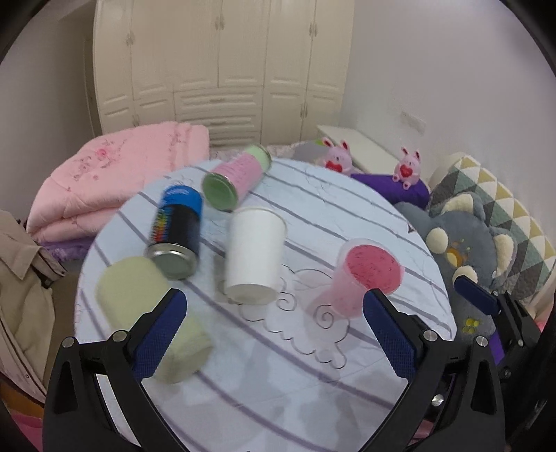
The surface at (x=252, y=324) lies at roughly 20 cm from the camera.
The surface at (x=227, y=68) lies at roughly 138 cm from the camera.
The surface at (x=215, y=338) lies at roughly 19 cm from the camera.
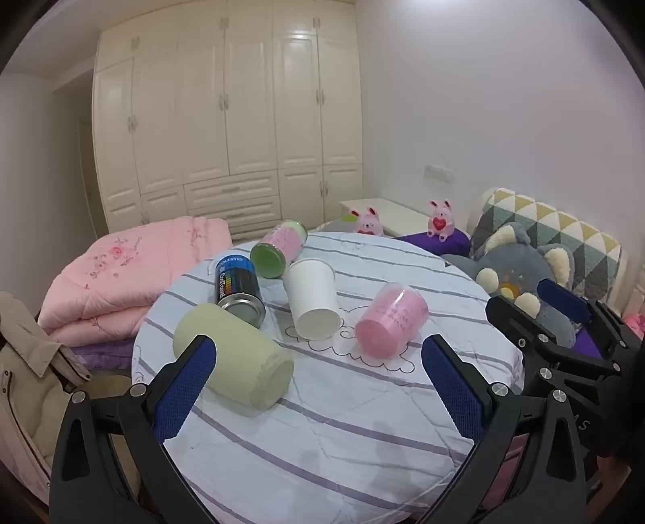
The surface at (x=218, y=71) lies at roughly 137 cm from the camera.
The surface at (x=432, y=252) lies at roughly 85 cm from the camera.
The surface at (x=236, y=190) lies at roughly 187 cm from the camera.
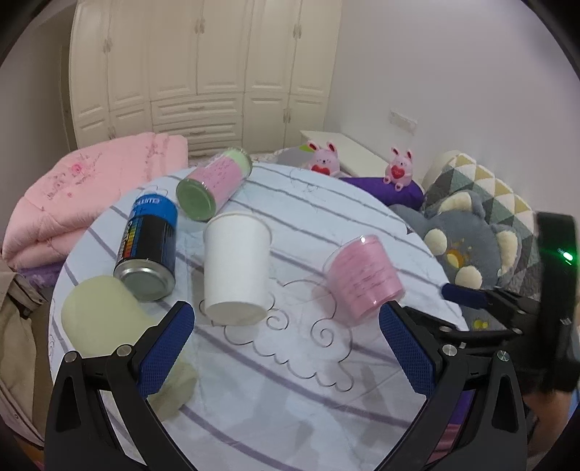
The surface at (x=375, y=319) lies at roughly 21 cm from the camera.
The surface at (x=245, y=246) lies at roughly 19 cm from the camera.
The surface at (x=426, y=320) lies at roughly 12 cm from the camera.
